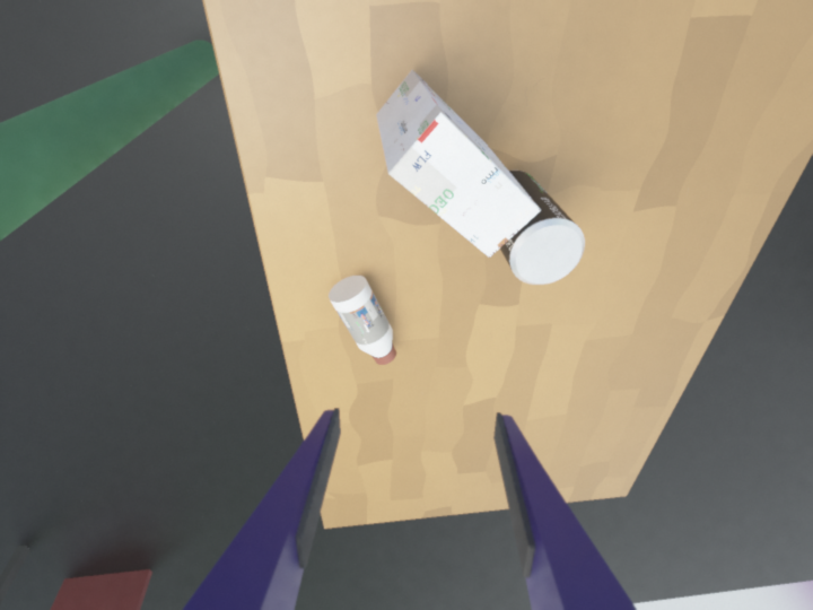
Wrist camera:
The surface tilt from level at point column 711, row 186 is 0 degrees.
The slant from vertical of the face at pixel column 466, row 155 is 90 degrees.
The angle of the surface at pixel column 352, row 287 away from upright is 0 degrees.
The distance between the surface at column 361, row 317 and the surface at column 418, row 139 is 10.0 inches.
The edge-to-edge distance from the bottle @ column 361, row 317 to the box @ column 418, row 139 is 5.5 inches.
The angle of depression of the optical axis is 53 degrees.
